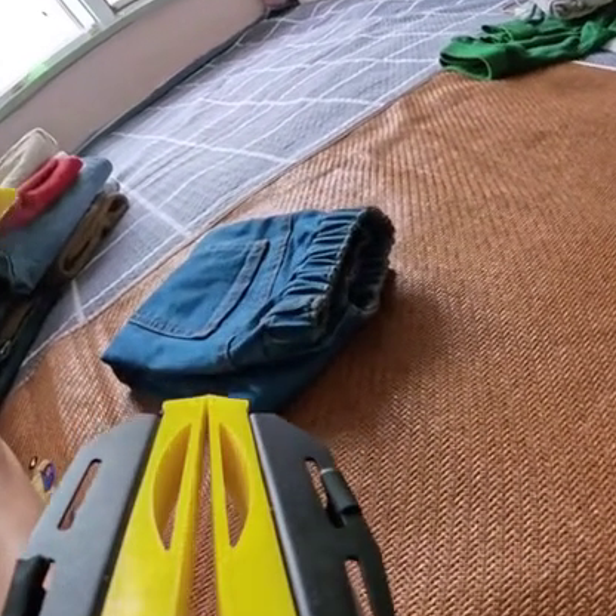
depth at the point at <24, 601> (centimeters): 5
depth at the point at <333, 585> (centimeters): 6
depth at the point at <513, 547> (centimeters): 17
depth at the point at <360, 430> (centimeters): 25
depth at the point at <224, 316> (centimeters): 34
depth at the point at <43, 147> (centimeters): 66
